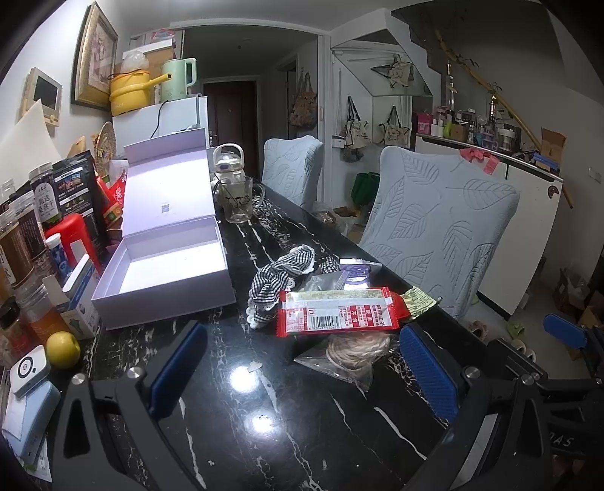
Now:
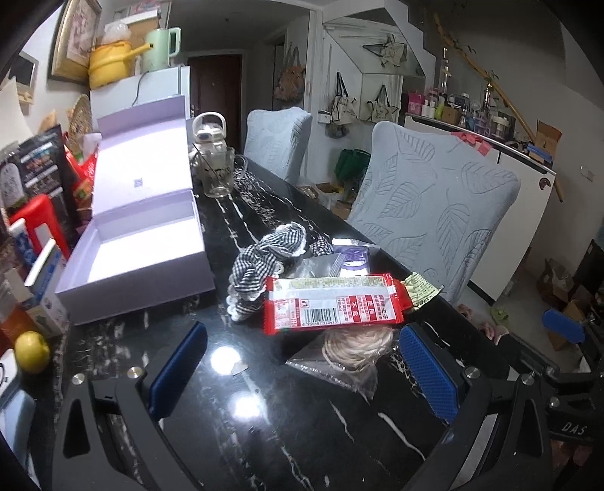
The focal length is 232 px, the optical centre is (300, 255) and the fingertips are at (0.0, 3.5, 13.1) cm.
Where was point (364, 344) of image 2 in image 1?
[362, 347]
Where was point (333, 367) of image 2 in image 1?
[335, 365]
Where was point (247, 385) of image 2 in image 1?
[260, 381]
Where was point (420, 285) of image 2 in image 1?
[419, 298]
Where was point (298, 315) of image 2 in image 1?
[306, 321]
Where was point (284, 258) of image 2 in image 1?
[296, 275]
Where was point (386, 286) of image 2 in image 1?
[384, 297]
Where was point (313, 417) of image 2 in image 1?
[315, 408]
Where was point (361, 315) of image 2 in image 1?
[359, 321]
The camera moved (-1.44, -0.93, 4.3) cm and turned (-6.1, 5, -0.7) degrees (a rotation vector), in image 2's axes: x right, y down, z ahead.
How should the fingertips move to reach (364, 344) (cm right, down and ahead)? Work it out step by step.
Same point in image 1: (362, 347)
Lens distortion: small
Corrected for the turn = (362, 347) rotated by (6.1, -5, 0.7) degrees = (338, 319)
Disparity in x = 338 - 364 = -26 px
Pixels from centre = 338 - 300 = 38 px
Depth = (focal length * move right - pixels from centre * move ahead) / disparity = (232 * (-1.44) - 38 * 4.3) / (-26) = (-334.08 - 163.4) / (-26) = -497.48 / (-26) = 19.1 cm
Right of the camera ≈ 5.7 cm
Down from the camera ≈ 8.0 cm
Offset = (right, down, depth) - fingertips = (5.7, 8.0, 19.1) - (0.0, 3.5, 13.1) = (5.7, 4.5, 6.0) cm
Would the fingertips close on that exact spot? no
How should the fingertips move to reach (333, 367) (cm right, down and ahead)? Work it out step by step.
Same point in image 1: (335, 365)
Lens distortion: small
Corrected for the turn = (335, 365) rotated by (6.1, -5, 0.7) degrees = (312, 336)
Disparity in y = 336 - 367 = -31 px
Pixels from centre = 336 - 255 = 81 px
Depth = (focal length * move down - pixels from centre * move ahead) / disparity = (232 * (-0.93) - 81 * 4.3) / (-31) = (-215.76 - 348.3) / (-31) = -564.06 / (-31) = 18.2 cm
Right of the camera ≈ 2.9 cm
Down from the camera ≈ 9.7 cm
Offset = (right, down, depth) - fingertips = (2.9, 9.7, 18.2) - (0.0, 3.5, 13.1) = (2.9, 6.2, 5.1) cm
Would the fingertips close on that exact spot? no
